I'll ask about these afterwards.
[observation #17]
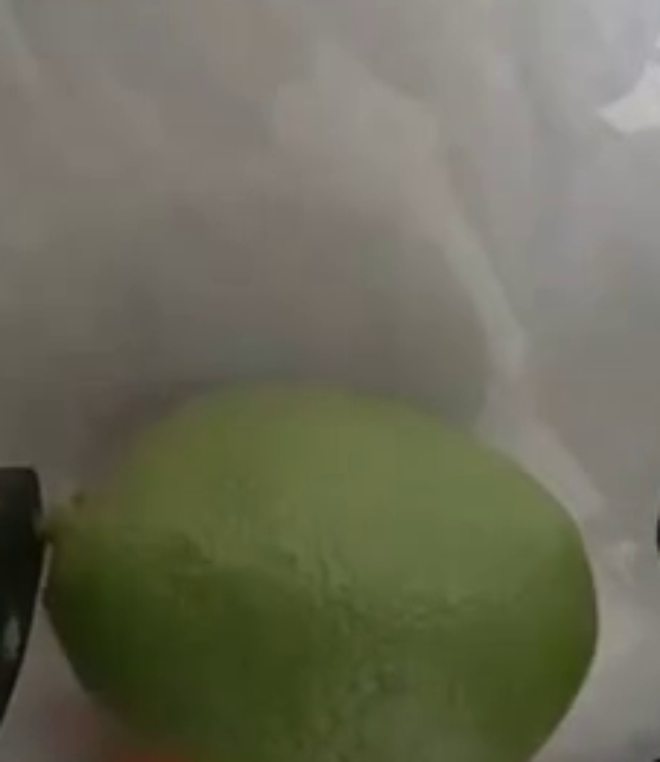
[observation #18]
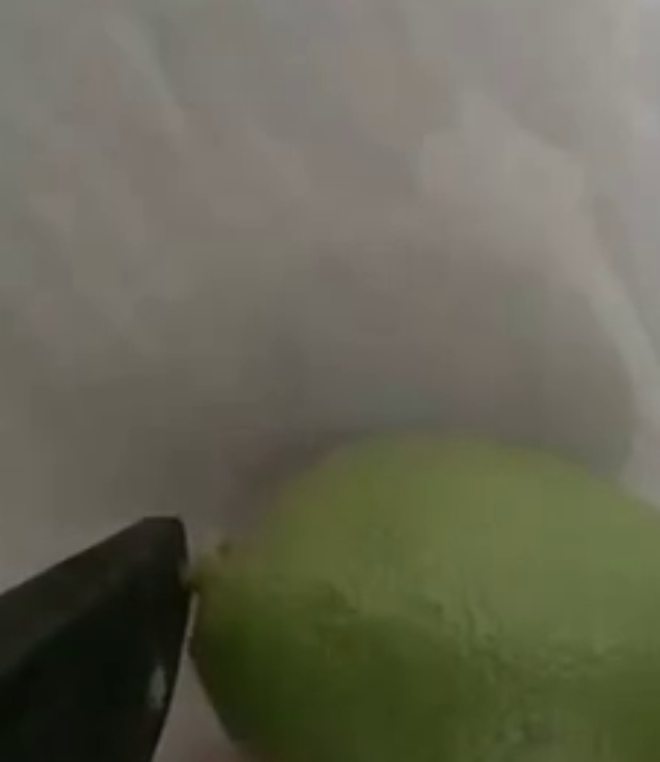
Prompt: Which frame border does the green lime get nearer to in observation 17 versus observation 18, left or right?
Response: left

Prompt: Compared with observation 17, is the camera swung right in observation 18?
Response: no

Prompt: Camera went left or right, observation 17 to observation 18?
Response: left

